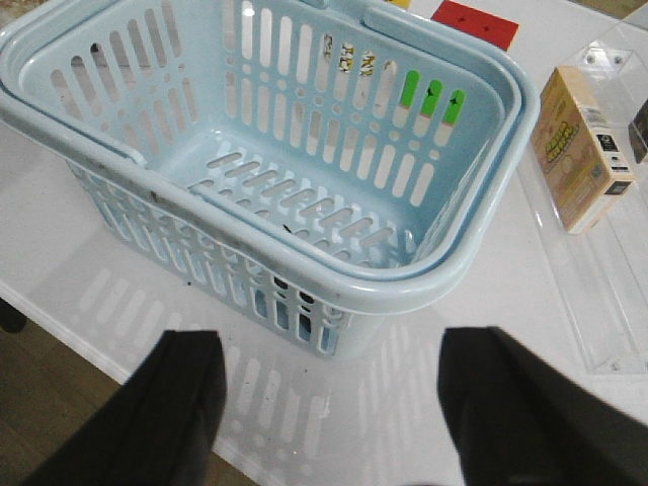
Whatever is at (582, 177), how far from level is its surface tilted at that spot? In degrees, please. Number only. 89
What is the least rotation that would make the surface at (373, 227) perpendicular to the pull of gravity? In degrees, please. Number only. 1
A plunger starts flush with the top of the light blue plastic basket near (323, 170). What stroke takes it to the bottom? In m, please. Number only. 0.180
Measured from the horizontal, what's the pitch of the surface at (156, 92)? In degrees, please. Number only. 84
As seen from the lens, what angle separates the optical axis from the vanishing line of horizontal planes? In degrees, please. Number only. 56
